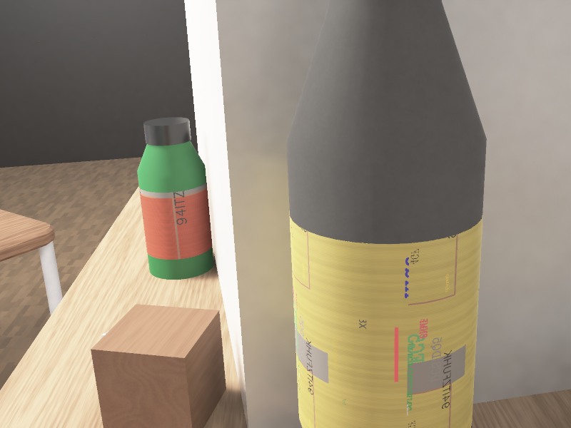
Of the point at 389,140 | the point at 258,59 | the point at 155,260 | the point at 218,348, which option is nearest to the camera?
the point at 389,140

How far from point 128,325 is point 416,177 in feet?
0.563

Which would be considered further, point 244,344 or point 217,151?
point 217,151

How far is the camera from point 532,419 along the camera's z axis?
0.285m

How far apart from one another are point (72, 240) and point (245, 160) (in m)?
2.436

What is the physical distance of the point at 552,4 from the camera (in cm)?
24.6

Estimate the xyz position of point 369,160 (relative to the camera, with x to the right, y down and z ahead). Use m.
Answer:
(0.022, -0.014, 0.172)

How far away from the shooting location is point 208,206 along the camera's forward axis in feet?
1.475

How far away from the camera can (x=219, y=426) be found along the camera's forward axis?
11.45 inches

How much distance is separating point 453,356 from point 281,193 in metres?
0.091

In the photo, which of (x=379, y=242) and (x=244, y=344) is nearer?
(x=379, y=242)

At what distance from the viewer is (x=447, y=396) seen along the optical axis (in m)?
0.200

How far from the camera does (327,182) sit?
180mm

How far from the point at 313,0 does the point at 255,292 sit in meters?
0.113

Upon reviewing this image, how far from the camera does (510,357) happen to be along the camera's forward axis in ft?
0.962

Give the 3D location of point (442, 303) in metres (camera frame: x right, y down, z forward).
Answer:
(0.045, 0.026, 0.187)

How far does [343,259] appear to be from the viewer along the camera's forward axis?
0.184 m
